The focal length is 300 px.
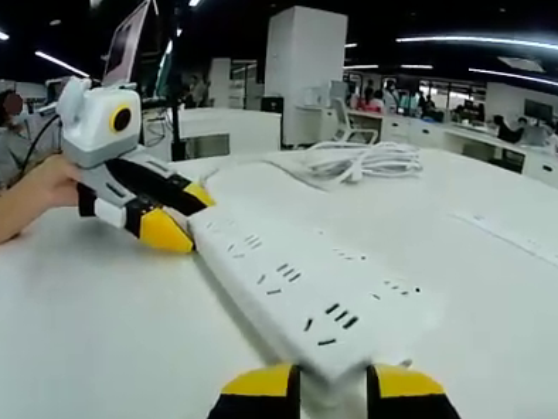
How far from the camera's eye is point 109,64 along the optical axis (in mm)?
802

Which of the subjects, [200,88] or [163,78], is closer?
[163,78]

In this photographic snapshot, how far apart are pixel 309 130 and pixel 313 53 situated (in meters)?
1.50

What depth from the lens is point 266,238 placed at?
218 millimetres

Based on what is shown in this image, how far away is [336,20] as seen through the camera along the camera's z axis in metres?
4.80

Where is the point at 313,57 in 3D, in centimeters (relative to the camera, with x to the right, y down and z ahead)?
(51.6, -276.4, 489.5)

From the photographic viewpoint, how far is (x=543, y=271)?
0.662 ft

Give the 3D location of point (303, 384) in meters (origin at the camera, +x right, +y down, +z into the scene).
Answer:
(0.009, 0.081, 0.122)

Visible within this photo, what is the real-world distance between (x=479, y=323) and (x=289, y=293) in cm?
12.8

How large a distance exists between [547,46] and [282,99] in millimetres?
4724

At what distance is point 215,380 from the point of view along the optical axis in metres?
0.13

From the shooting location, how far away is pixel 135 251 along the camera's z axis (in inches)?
10.07

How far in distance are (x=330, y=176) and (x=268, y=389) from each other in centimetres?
41.8

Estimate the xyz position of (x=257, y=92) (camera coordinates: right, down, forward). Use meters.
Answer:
(-0.514, -2.391, 5.819)

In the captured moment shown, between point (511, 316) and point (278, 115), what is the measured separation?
7.219 feet

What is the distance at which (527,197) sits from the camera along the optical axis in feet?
1.45

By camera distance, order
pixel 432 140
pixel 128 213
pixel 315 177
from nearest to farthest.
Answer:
pixel 128 213 < pixel 315 177 < pixel 432 140

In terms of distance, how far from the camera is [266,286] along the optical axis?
0.17 m

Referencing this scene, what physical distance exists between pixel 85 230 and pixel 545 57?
6.12m

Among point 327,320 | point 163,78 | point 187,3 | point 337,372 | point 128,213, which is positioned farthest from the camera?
point 187,3

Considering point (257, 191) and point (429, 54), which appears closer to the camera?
point (257, 191)

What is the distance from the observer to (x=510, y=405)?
91mm
